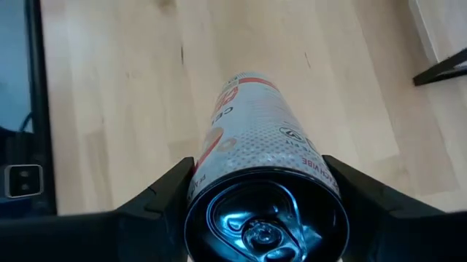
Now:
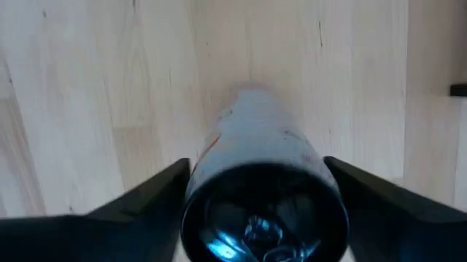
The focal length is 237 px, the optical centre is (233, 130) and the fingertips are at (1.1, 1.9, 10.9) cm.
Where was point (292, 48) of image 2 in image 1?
[289, 71]
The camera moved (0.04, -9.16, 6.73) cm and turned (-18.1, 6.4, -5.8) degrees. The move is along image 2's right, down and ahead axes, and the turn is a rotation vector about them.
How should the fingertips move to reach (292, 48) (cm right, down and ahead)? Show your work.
Same point in image 1: (289, 71)
Lens distortion: small
With the camera's turn undone = (289, 71) rotated by (18.1, -6.4, 5.8) degrees = (278, -10)
Shift in y = -10 - 48 = -58 px
Pixels from centre = -10 - 130 = -140 px
Depth = (focal length * move down - pixels from centre * move ahead) / shift = (237 * (-9.16) - (-140) * 6.73) / (-58) = (-2170.92 - (-942.2)) / (-58) = -1228.72 / (-58) = 21.2 cm
Right of the camera = (x - centre x) * depth / focal length = (292 - 233) * 21.2 / 237 = 5.3 cm
Down from the camera = (y - centre y) * depth / focal length = (48 - 130) * 21.2 / 237 = -7.3 cm
Offset = (right, down, depth) - fingertips = (5.3, -7.3, 21.2) - (1.1, 1.9, 10.9) = (4.2, -9.2, 10.3) cm
Between the fingers? no
